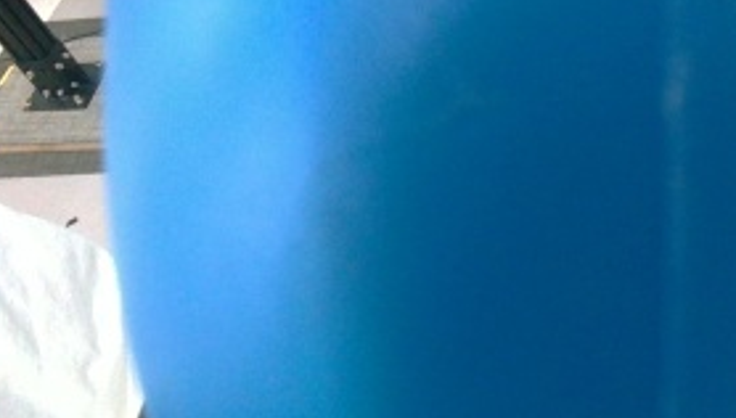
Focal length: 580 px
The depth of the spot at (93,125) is 157 cm.
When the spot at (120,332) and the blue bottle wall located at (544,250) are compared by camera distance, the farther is the spot at (120,332).
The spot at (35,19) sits 162 cm from the camera.
